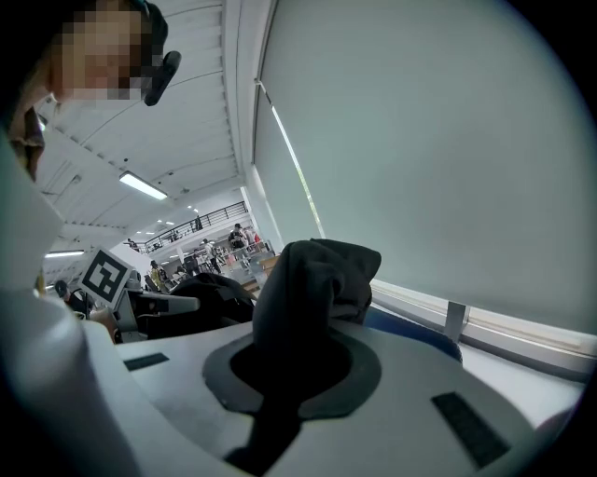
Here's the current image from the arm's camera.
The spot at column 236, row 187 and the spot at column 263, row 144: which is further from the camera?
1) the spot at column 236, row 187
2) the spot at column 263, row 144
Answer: 1
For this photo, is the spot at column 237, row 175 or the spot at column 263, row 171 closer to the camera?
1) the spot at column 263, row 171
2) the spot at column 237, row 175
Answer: 1
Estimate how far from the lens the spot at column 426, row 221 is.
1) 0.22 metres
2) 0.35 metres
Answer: 2
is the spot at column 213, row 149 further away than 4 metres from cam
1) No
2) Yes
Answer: 1
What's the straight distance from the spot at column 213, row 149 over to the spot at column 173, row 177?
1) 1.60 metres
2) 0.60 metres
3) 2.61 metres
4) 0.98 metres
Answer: 4
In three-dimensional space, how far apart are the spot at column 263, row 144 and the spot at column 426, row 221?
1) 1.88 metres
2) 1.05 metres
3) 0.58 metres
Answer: 1
